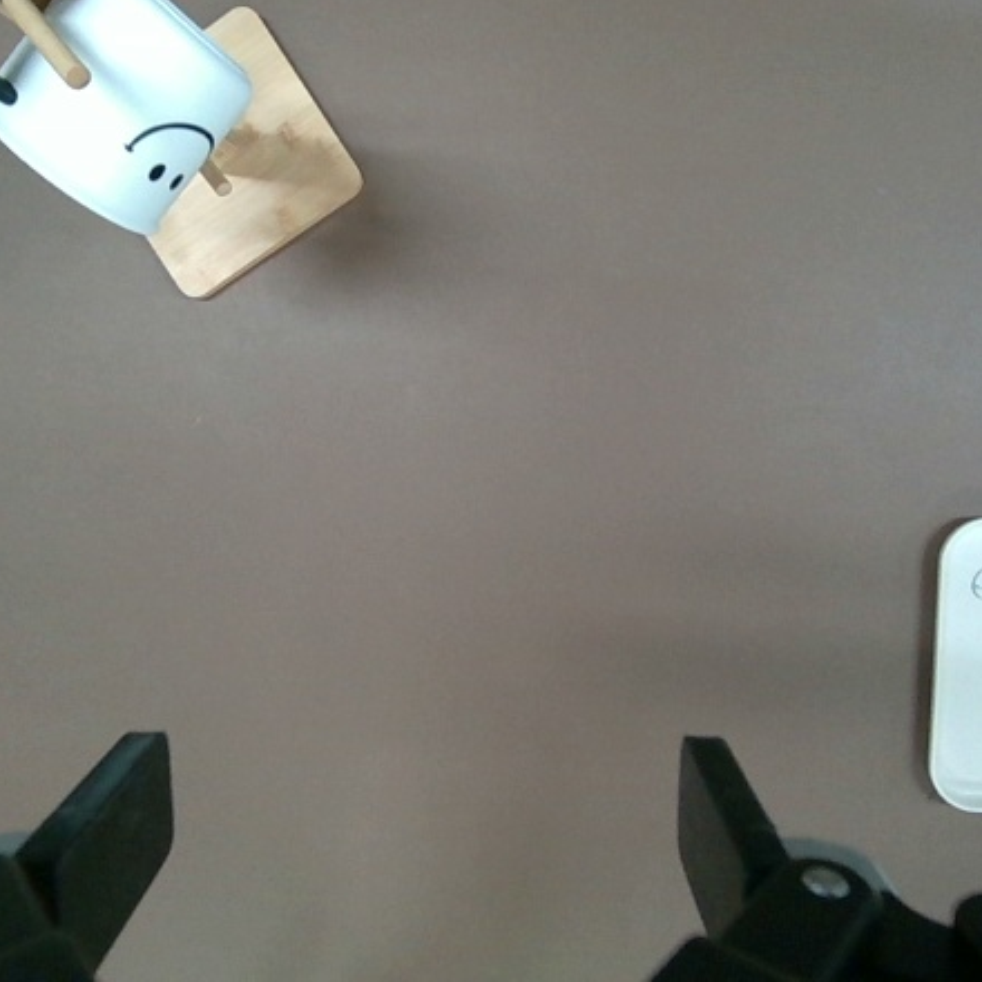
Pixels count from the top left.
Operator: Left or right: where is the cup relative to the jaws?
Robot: left
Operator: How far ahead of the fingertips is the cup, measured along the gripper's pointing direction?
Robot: 213 millimeters
